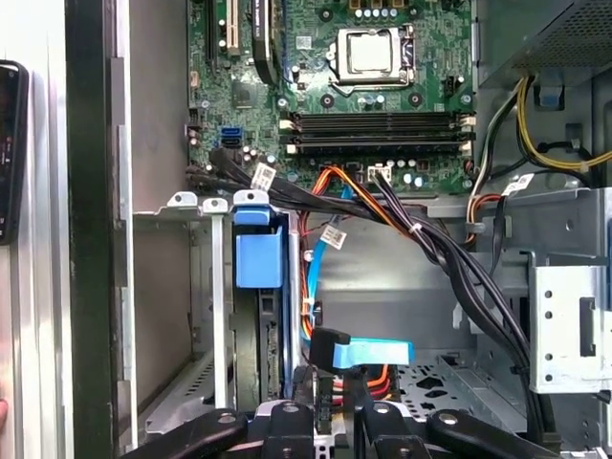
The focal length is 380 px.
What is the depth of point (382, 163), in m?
0.320
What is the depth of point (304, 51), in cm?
32.4
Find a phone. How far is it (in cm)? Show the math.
Pixel: (10, 121)
Opposite edges: (14, 61), (14, 240)
Size in pixels = 240 − 61 = 179 px
Physical size ≈ 16.1 cm
Distance from the camera = focal length × physical size / size in pixels = 380 × 16.1 / 179 = 34.2 cm
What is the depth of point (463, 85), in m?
0.322
